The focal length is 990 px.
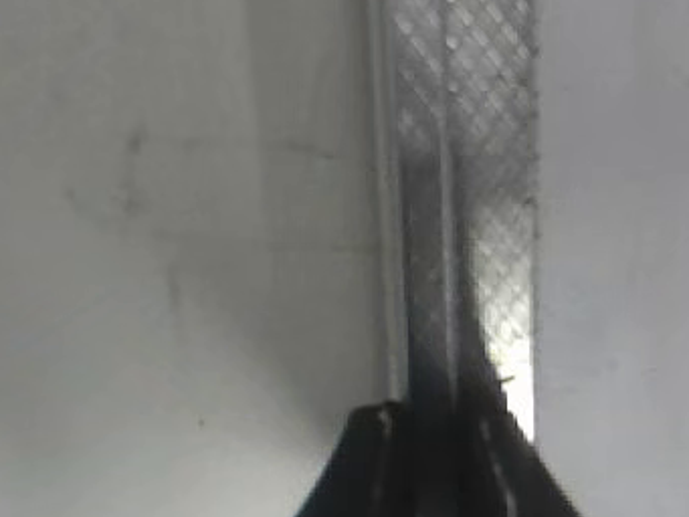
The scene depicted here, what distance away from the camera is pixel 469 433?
10.9 centimetres

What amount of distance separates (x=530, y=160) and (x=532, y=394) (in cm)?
2.9

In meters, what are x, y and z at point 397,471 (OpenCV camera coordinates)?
(0.005, 0.021, 0.101)

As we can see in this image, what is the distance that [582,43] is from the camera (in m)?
0.111

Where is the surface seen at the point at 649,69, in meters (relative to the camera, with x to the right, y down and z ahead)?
(0.035, -0.022, 0.113)

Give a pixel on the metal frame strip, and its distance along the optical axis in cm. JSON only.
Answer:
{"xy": [461, 73], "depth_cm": 10.8}

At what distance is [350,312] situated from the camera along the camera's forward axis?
0.120 m

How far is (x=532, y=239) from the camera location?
0.116m

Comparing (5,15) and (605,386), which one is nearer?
(5,15)

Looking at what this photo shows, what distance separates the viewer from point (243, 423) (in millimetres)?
124

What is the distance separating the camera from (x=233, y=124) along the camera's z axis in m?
0.111

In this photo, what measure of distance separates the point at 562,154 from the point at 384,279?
0.026 metres

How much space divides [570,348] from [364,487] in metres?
0.039

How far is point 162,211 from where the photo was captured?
0.374 ft

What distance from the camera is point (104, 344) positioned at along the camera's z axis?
118 mm

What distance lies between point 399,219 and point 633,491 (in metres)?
0.051
